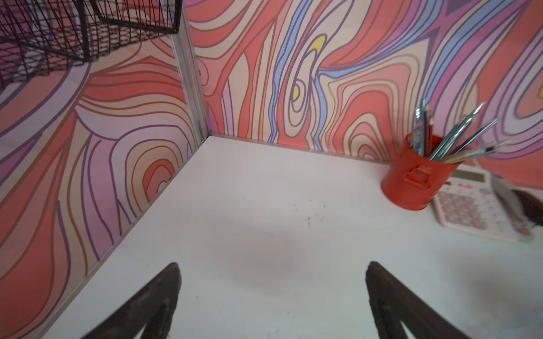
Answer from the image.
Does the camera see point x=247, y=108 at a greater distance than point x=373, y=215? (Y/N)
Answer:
Y.
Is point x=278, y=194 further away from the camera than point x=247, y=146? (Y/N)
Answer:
N.
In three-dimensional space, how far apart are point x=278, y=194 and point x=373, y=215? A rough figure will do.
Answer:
0.19 meters.
